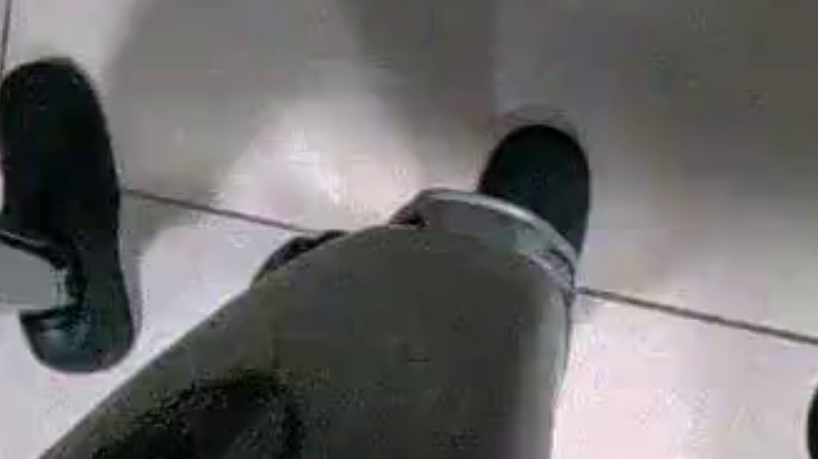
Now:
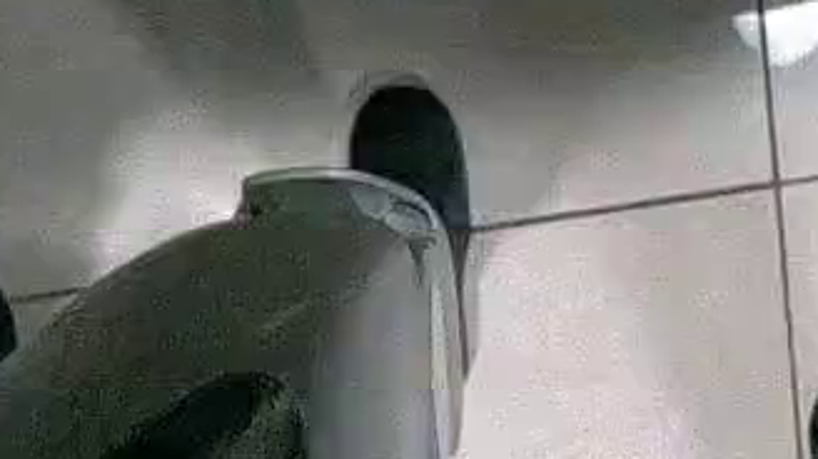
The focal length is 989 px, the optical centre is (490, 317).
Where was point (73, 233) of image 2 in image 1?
[206, 151]
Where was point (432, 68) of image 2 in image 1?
[592, 124]
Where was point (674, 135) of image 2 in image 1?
[798, 274]
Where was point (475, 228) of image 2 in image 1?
[580, 289]
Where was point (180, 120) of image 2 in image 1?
[345, 90]
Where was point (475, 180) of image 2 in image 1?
[590, 243]
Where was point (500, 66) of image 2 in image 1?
[659, 149]
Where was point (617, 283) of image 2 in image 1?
[692, 391]
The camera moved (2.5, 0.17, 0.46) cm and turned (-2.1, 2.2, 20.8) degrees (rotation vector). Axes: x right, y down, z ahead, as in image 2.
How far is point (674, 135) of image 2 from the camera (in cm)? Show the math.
Match in image 1: (798, 274)
Lens distortion: small
With the camera's turn undone = (798, 274) rotated by (2.1, -2.2, -20.8) degrees = (717, 140)
Disparity in x = 717 - 674 = 43 px
Pixels from centre = 717 - 490 = 227 px
Depth = (focal length * move right - pixels from centre * move ahead) / disparity = (989 * 2.5 - 227 * 0.46) / 43 = (2472.5 - 104.42) / 43 = 2368.08 / 43 = 55.1 cm
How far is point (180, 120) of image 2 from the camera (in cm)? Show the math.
Match in image 1: (345, 90)
Lens distortion: small
With the camera's turn undone = (345, 90) rotated by (2.1, -2.2, -20.8) degrees = (226, 125)
Disparity in x = 226 - 180 = 46 px
Pixels from centre = 226 - 490 = -264 px
Depth = (focal length * move right - pixels from centre * move ahead) / disparity = (989 * 2.5 - (-264) * 0.46) / 46 = (2472.5 - (-121.44)) / 46 = 2593.94 / 46 = 56.4 cm
